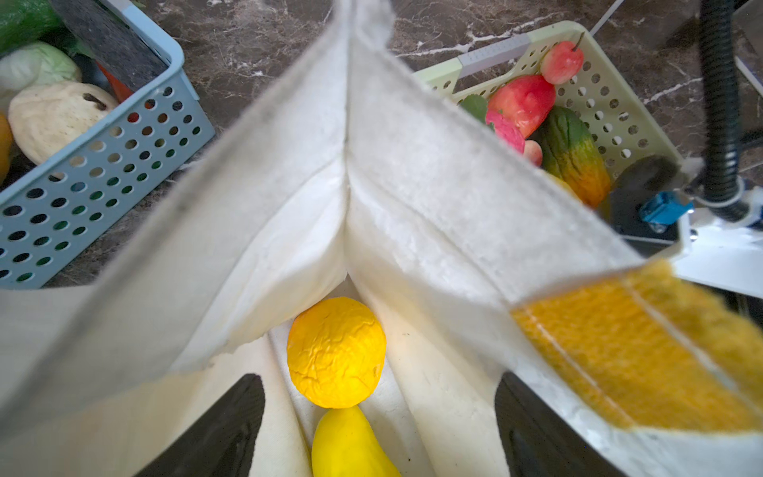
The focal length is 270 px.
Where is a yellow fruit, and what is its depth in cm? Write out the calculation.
Pixel: (337, 340)
Edge pixels: (287, 352), (384, 352)
Apparent span = 384 - 287 = 97 px
Physical span ~ 6.8 cm
Distance = focal length * physical span / apparent span = 270 * 6.8 / 97 = 18.9 cm
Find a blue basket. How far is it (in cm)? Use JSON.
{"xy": [75, 194], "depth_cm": 19.5}
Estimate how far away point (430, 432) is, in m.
0.208
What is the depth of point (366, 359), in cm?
18.0
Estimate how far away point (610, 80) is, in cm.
26.0
